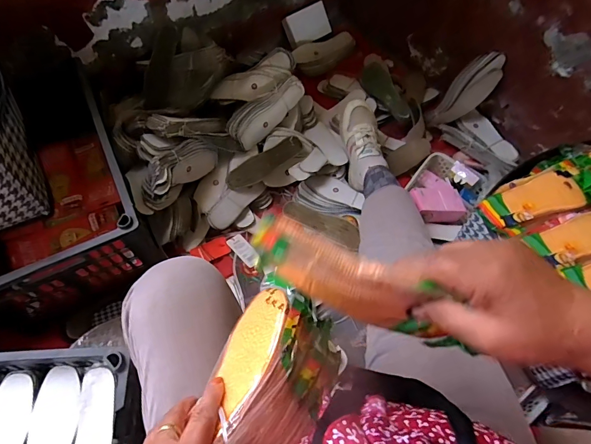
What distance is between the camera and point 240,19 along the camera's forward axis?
3.631 feet

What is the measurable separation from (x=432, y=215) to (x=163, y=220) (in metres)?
0.627

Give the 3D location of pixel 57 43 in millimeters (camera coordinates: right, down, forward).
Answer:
(-545, -408, 793)

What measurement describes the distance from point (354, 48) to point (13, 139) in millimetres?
1085

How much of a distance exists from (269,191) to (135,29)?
54.6cm

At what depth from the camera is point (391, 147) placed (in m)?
1.010

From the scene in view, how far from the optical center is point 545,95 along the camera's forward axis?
3.165 ft

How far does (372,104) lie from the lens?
1088mm

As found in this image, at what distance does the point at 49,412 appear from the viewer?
0.524 metres

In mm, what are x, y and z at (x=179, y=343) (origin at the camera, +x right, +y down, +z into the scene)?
(-124, 129, 378)

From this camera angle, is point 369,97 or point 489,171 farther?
point 369,97

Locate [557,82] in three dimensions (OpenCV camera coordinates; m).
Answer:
(0.645, -0.345, 0.929)

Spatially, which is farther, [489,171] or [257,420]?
[489,171]

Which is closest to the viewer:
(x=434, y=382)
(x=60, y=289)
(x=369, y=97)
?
(x=434, y=382)

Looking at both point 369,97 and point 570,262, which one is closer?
point 570,262

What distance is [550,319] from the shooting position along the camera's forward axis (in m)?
0.225

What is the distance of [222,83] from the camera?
1.006 metres

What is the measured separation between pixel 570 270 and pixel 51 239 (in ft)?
3.304

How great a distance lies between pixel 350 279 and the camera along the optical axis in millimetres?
267

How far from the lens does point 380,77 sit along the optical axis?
1.063 metres

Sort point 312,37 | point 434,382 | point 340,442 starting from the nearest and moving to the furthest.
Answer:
point 340,442
point 434,382
point 312,37

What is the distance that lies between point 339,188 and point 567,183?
47.8cm

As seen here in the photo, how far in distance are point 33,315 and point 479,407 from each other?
2.671 ft
